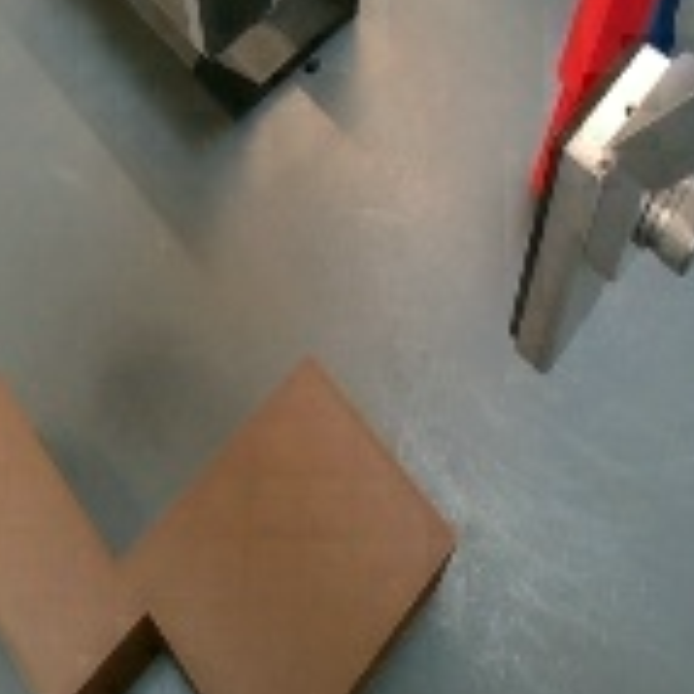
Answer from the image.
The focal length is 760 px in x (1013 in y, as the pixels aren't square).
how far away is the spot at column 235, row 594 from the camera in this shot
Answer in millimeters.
199 millimeters.

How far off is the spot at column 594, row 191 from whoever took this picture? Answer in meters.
0.107 meters.

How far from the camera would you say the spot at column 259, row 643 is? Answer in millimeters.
195 millimeters.

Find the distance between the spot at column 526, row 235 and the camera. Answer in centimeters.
28.4 centimeters.

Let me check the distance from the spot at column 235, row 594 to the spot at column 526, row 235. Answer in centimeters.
15.1 centimeters.

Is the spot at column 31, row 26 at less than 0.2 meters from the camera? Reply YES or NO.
NO.

